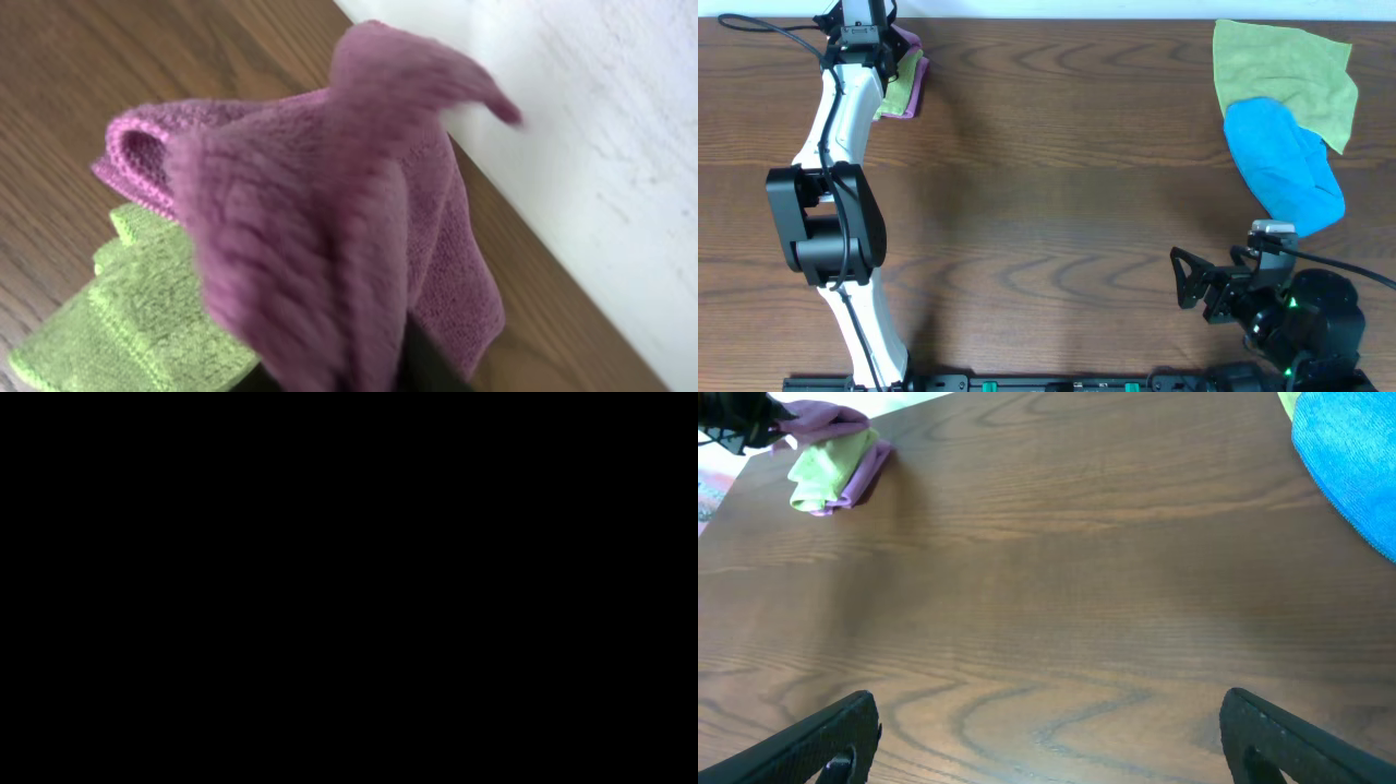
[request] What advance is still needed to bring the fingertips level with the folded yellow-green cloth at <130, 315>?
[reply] Approx. 0.026 m
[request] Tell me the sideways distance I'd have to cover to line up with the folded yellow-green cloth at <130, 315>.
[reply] Left 0.081 m
